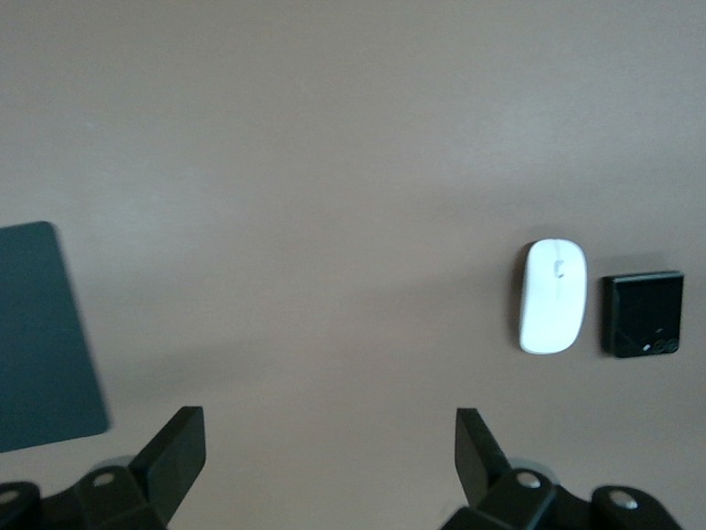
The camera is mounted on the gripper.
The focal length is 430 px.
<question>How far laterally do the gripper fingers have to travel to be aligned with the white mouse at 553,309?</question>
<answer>Right: 19.5 cm</answer>
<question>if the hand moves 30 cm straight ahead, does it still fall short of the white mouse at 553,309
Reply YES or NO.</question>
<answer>NO</answer>
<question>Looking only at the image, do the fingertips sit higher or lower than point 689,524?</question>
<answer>Higher</answer>
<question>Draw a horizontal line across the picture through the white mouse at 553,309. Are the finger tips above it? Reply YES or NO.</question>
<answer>NO</answer>
